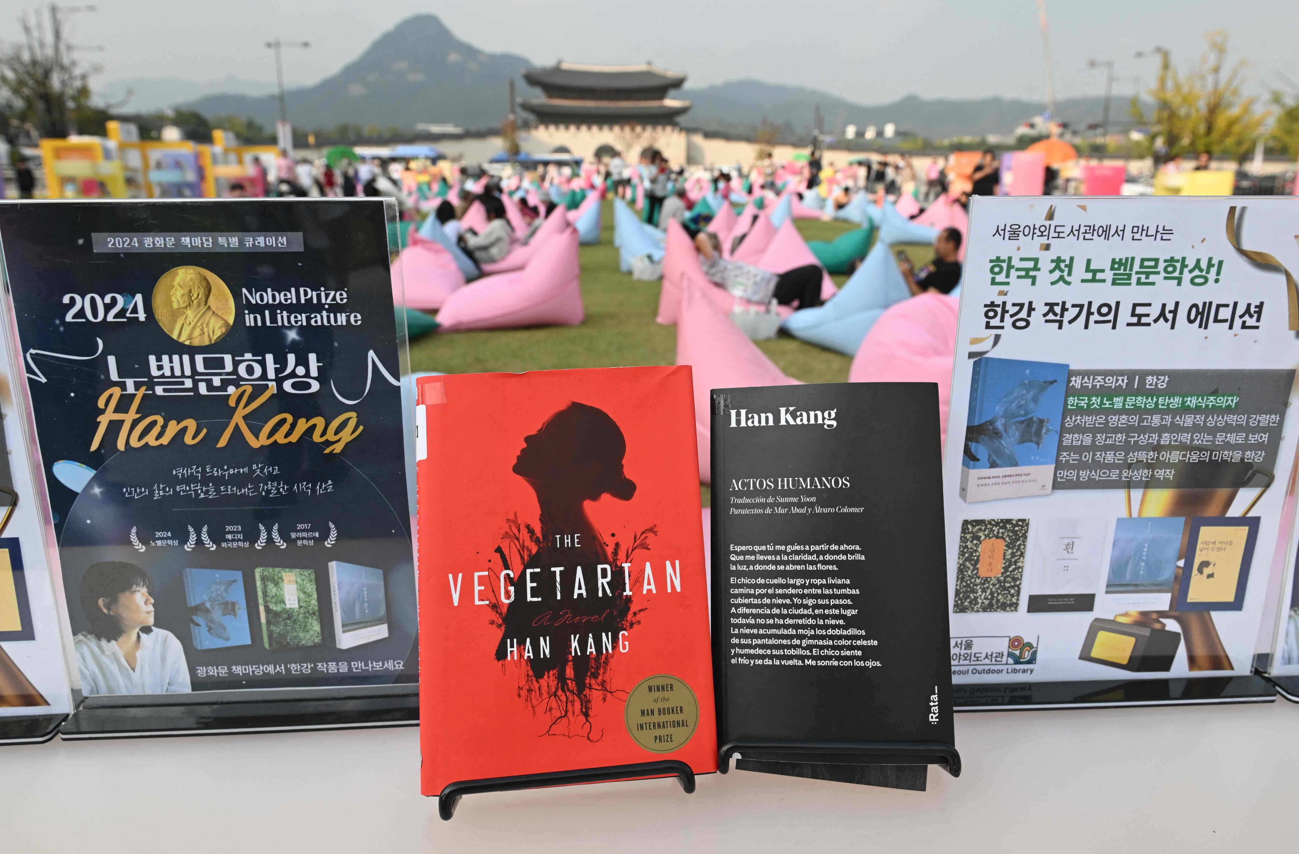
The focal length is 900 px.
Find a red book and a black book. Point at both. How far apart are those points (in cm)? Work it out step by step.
Red book: pixel (560, 576), depth ≈ 46.6 cm
Black book: pixel (829, 582), depth ≈ 47.1 cm
Difference in the image plane ≈ 14.0 cm
Depth difference = 47.1 - 46.6 = 0.5 cm
Distance = √(difference in the image plane² + depth difference²) = √(14.0² + 0.5²) = 14.0 cm
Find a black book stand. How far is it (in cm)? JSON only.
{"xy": [565, 780], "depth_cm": 45.5}
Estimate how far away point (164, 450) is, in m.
0.498
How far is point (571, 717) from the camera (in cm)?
46.4
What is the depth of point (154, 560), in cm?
51.2
